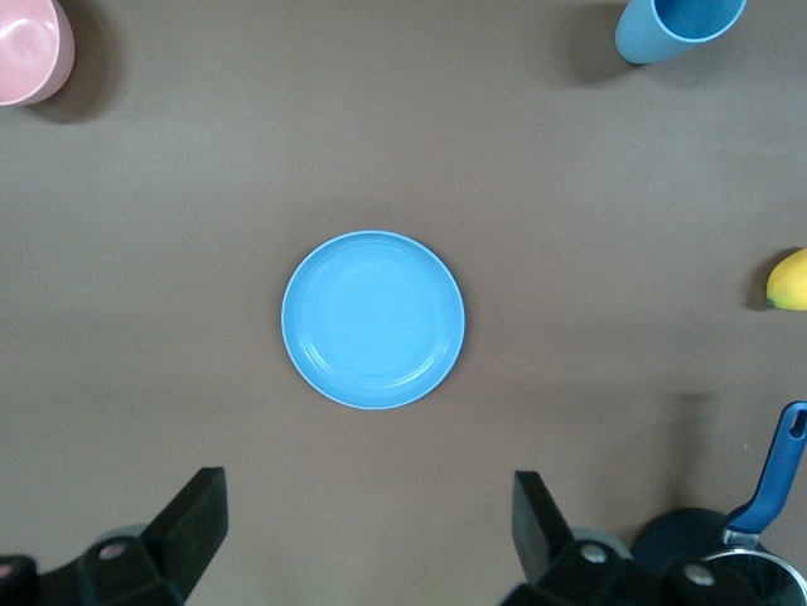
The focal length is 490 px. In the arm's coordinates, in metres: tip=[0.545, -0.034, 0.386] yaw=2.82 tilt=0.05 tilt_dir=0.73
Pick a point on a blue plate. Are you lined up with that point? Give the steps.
Blue plate: pixel (373, 321)
Going straight down, the gripper lands at: (401, 304)
Offset right in the picture ≈ -0.032 m
Offset up in the picture ≈ -0.018 m
Picture right, in the arm's axes = (cos(yaw), sin(yaw)) = (cos(2.82), sin(2.82)) = (-0.949, 0.316)
Picture up, in the arm's axes = (-sin(yaw), cos(yaw)) = (-0.316, -0.949)
Move = offset right * picture right + offset up * picture up = -0.032 * (-0.949, 0.316) + (-0.018) * (-0.316, -0.949) = (0.036, 0.007) m
Goal = tip + move = (0.545, -0.034) + (0.036, 0.007) = (0.581, -0.027) m
Length of the move = sqrt(0.036^2 + 0.007^2) = 0.037 m
Lined up (within 0.02 m)? 0.037 >= 0.02, so no
